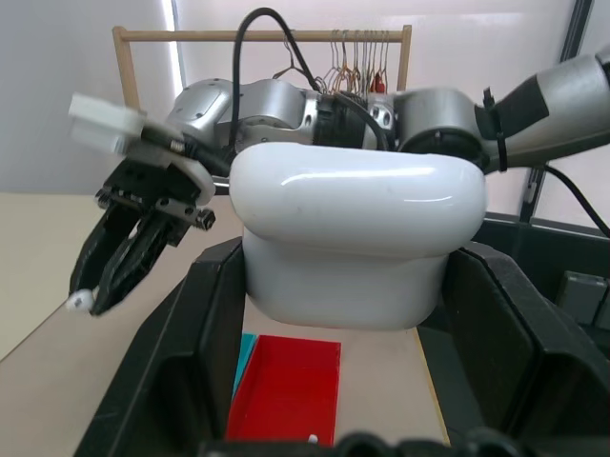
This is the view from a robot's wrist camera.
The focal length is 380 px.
What's the distance to the case near [358, 233] from the camera position (metres)?
Answer:
0.076m
Say which is more distant from the camera: the point at [208, 299] or the point at [18, 367].
Answer:
the point at [18, 367]
Verify: the point at [401, 32] has smaller depth from the camera than the point at [404, 283]. Write 1 for yes and 0 for no.
Answer:
0
Would you say the point at [320, 201] sits under 0.1m away from the camera? Write 1 for yes and 0 for no.
Answer:
1
